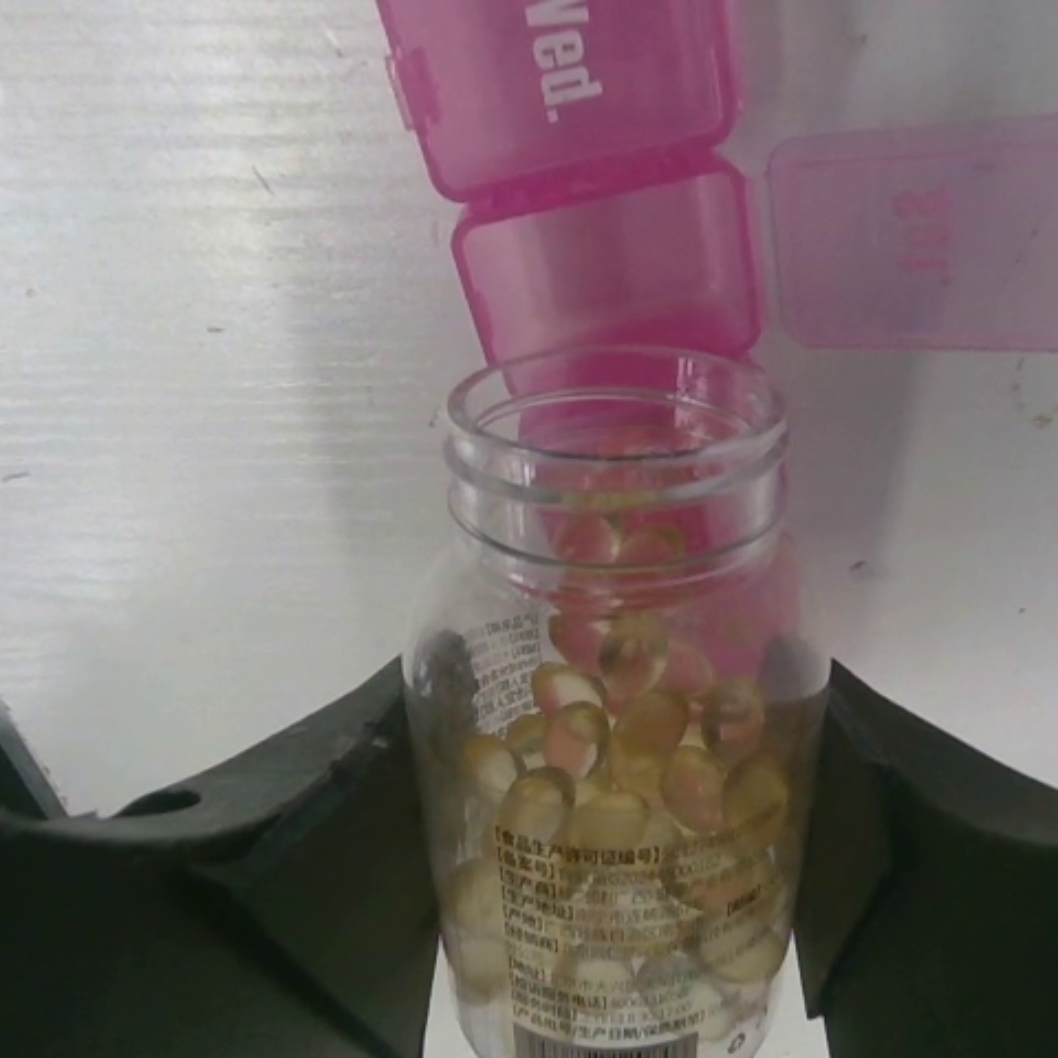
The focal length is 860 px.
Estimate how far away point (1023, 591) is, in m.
0.17
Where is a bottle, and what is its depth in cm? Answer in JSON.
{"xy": [620, 677], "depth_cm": 9.1}
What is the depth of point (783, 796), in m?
0.10
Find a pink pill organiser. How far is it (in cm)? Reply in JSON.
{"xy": [571, 120], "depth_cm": 10.2}
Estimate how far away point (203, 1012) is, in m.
0.06
